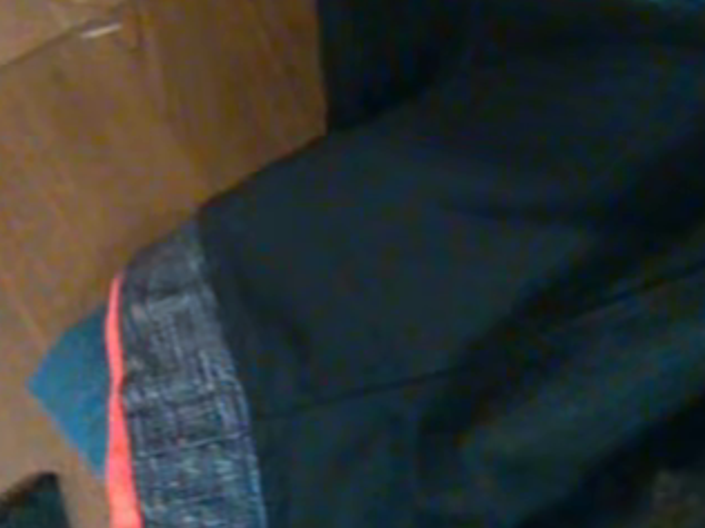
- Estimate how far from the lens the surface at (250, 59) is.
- 34.6 cm
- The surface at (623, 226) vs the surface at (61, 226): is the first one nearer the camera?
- Yes
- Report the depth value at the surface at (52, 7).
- 32.2 cm
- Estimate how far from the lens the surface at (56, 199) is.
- 32.8 cm
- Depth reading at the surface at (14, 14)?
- 31.1 cm
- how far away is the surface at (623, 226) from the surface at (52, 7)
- 26.0 cm
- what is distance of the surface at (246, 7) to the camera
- 35.1 cm
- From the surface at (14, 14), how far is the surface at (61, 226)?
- 9.3 cm
